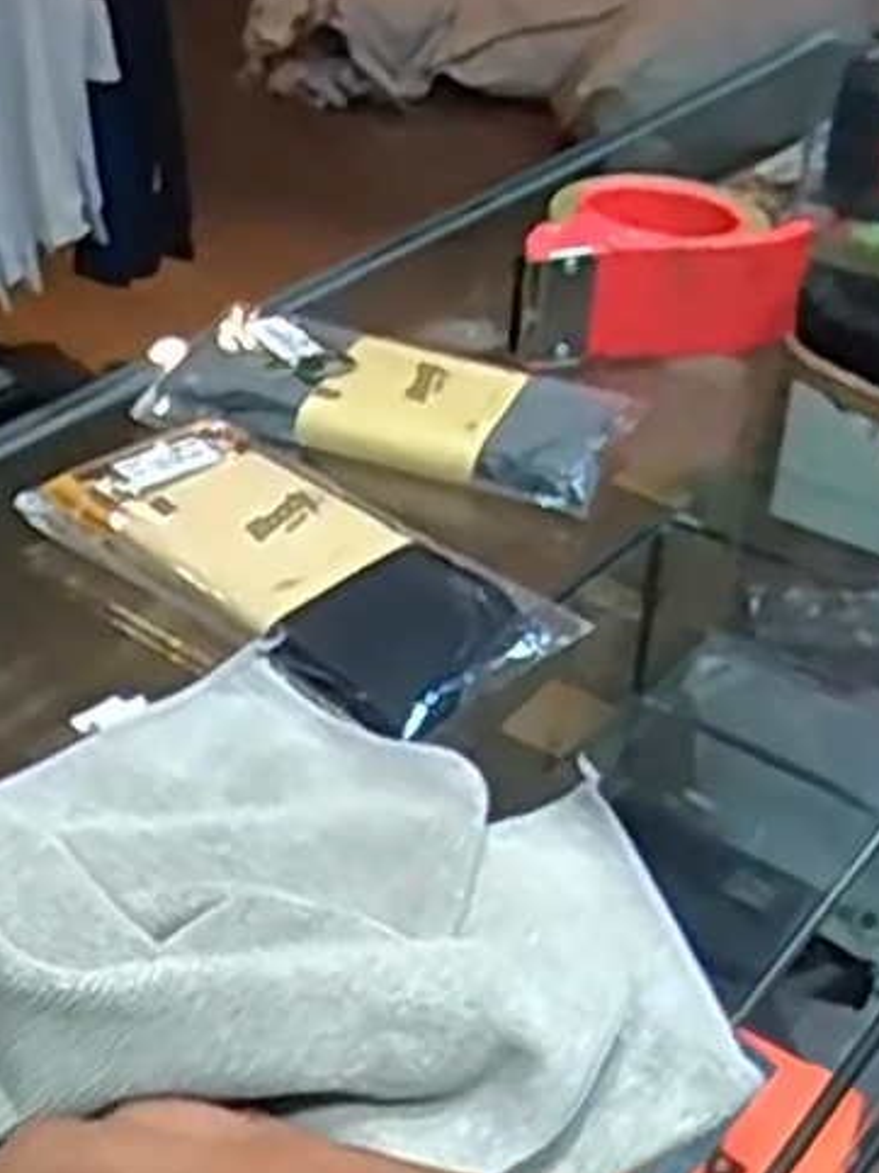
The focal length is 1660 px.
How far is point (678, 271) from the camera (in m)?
0.758
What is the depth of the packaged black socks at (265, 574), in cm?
61.3
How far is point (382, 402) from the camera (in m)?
0.697
